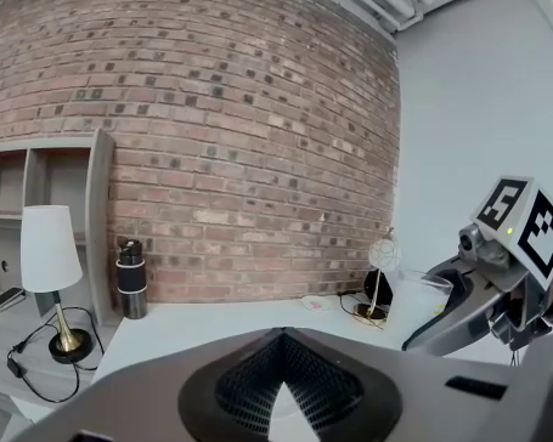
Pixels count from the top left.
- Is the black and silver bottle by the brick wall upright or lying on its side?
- The bottle is standing upright.
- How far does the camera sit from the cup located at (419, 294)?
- About 127 mm
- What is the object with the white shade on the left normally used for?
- Giving light.
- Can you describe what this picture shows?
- A white table stands against a brick wall, with a lamp, a black and silver bottle, a translucent container and a few other items, while robot gripper parts fill the foreground and right side.
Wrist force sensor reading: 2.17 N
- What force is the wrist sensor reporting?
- The wrist sensor is reporting a force of 2.17 N.
